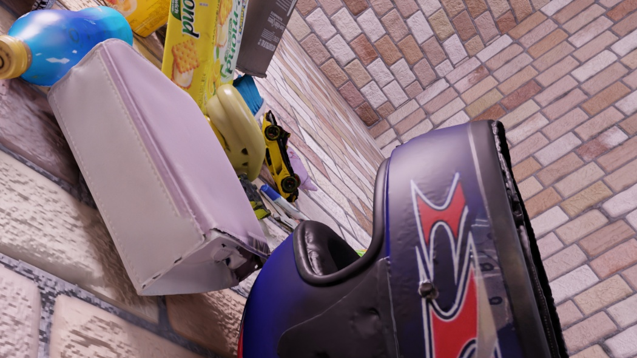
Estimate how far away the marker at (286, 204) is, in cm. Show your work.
Edges: (261, 185), (303, 220)
True size parallel to the image plane ≈ 8.6 cm
Size in pixels = sqrt((303 - 261)^2 + (220 - 185)^2) = 55 px
Focal length ≈ 560 px
Depth = focal length * true size / size in pixels = 560 * 8.6 / 55 = 87.6 cm
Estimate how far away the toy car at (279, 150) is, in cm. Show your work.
Edges: (269, 110), (289, 202)
True size parallel to the image plane ≈ 15.3 cm
Size in pixels = sqrt((289 - 269)^2 + (202 - 110)^2) = 94 px
Depth = focal length * true size / size in pixels = 560 * 15.3 / 94 = 91.1 cm
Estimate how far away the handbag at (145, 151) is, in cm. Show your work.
Edges: (98, 44), (213, 291)
True size parallel to the image plane ≈ 23.3 cm
Size in pixels = sqrt((213 - 98)^2 + (291 - 44)^2) = 272 px
Depth = focal length * true size / size in pixels = 560 * 23.3 / 272 = 48.0 cm
